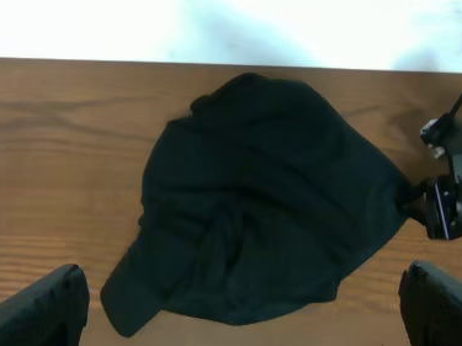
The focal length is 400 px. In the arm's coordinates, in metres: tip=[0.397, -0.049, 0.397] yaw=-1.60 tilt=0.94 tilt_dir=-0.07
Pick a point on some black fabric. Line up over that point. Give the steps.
Black fabric: pixel (271, 190)
Going straight down, the gripper lands at: (223, 336)
Offset right in the picture ~ 0.054 m
Offset up in the picture ~ 0.165 m
Picture right, in the arm's axes = (cos(yaw), sin(yaw)) = (cos(-1.60), sin(-1.60)) = (-0.029, -1.000)
Picture up, in the arm's axes = (-sin(yaw), cos(yaw)) = (1.000, -0.029)
Move = offset right * picture right + offset up * picture up = 0.054 * (-0.029, -1.000) + 0.165 * (1.000, -0.029) = (0.163, -0.059) m
New position = tip + move = (0.397, -0.049) + (0.163, -0.059) = (0.560, -0.108) m
Length of the move = sqrt(0.163**2 + (-0.059)**2) = 0.173 m
Already lined up (within 0.02 m)? 0.173 >= 0.02, so no
